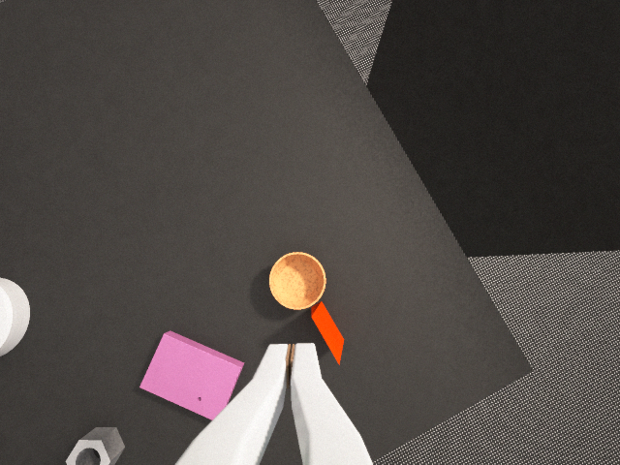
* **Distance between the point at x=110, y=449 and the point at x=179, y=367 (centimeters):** 10.0 cm
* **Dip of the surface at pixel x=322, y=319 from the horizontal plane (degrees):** 76°
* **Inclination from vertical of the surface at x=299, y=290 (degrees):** 90°
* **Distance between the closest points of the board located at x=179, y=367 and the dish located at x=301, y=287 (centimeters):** 8.0 cm
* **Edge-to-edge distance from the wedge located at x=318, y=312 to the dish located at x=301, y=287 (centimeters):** 0.5 cm
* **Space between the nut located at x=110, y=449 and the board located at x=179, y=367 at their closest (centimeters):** 5.4 cm
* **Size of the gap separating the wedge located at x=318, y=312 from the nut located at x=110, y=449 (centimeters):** 24.3 cm
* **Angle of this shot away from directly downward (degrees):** 7°
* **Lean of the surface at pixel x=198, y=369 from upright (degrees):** 90°
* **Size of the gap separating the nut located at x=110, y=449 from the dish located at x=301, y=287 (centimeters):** 21.9 cm
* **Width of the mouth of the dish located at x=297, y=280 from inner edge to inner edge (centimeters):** 5.5 cm
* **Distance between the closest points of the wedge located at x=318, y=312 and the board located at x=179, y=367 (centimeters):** 9.4 cm
